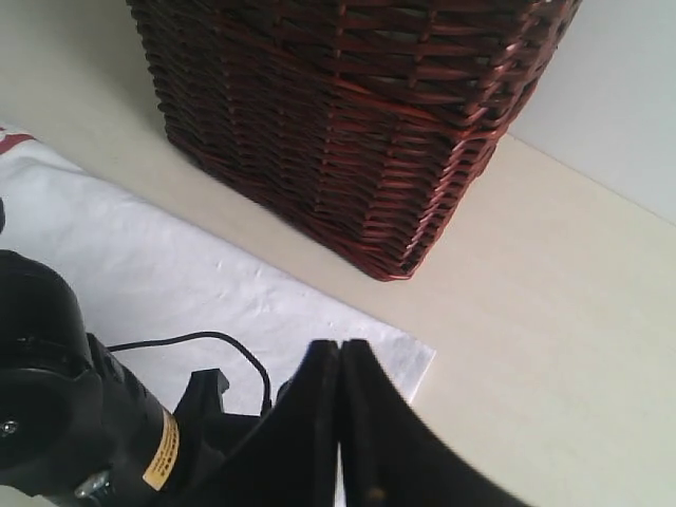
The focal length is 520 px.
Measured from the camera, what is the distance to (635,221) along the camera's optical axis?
52.1 centimetres

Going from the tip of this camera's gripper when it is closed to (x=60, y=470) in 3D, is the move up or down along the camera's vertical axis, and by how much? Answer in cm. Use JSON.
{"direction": "down", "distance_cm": 5.6}

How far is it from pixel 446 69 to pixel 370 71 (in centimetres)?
4.3

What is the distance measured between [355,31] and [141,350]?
0.286 m

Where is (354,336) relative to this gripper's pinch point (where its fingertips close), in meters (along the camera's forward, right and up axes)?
(0.309, 0.015, -0.051)

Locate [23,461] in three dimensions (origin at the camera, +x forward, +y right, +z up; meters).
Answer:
(0.183, -0.108, -0.079)

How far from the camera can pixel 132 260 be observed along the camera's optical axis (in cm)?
44.3

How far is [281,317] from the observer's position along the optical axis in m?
0.430

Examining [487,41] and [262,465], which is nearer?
[262,465]

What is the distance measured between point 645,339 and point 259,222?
357 mm

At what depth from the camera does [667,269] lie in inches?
19.55

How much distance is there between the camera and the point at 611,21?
0.419 meters

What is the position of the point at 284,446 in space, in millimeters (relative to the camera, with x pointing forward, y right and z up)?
(75, -7, -30)

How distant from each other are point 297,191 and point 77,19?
357 millimetres

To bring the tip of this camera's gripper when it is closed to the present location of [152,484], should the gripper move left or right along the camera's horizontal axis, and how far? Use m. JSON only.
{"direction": "left", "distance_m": 0.082}

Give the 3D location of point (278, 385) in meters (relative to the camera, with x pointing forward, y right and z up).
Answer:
(0.402, -0.043, -0.117)

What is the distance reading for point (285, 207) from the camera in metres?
0.471

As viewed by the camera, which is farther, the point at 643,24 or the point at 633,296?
the point at 633,296

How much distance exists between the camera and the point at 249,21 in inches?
12.44

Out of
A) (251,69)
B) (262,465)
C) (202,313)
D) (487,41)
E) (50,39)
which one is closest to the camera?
(262,465)

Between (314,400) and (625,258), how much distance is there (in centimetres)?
49.7

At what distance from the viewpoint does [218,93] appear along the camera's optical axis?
15.61 inches

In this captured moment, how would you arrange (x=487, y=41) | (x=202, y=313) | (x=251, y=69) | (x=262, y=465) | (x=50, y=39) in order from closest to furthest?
(x=262, y=465) < (x=487, y=41) < (x=251, y=69) < (x=202, y=313) < (x=50, y=39)

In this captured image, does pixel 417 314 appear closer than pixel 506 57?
No

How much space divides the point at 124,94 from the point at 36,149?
0.102 meters

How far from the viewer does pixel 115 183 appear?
0.483m

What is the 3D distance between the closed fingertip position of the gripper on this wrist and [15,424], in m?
0.128
